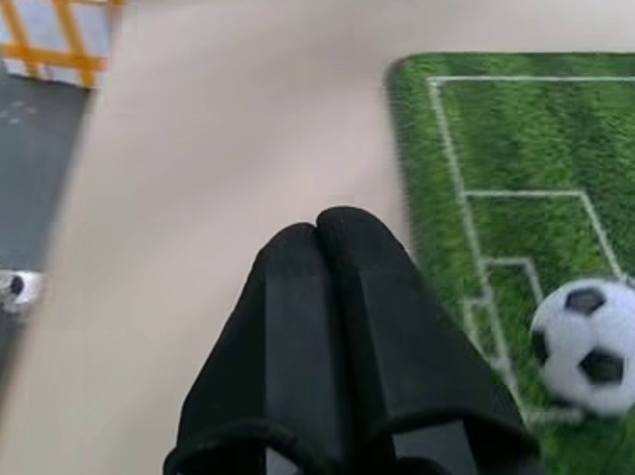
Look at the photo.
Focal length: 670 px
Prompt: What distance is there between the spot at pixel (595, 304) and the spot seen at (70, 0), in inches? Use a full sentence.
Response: Taking depth into account, the spot at pixel (595, 304) and the spot seen at (70, 0) are 48.9in apart.

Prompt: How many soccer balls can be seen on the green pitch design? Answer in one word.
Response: One

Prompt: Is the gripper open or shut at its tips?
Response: The gripper is shut, with its tips touching.

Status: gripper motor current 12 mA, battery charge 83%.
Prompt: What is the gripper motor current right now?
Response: 12 mA

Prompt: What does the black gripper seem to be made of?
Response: It seems to be made of black plastic or rubber.

